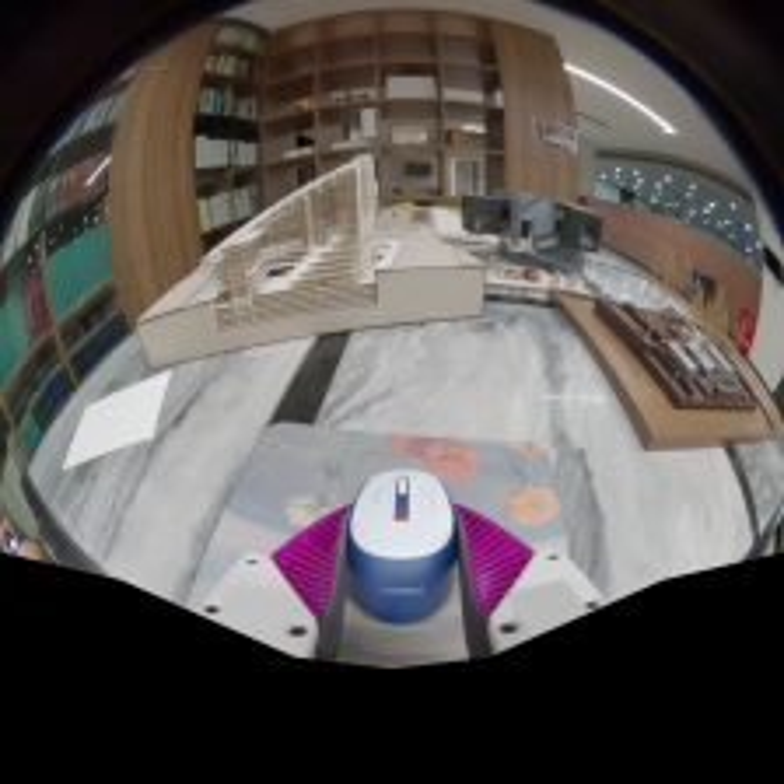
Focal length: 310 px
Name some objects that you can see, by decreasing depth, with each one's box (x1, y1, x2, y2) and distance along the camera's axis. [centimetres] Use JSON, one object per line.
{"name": "black computer monitor", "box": [462, 196, 511, 234], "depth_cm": 61.0}
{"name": "black computer monitor", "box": [560, 203, 602, 252], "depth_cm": 48.3}
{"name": "white architectural model", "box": [203, 154, 378, 329], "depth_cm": 41.2}
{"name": "floral mouse pad", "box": [189, 424, 564, 606], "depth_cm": 23.8}

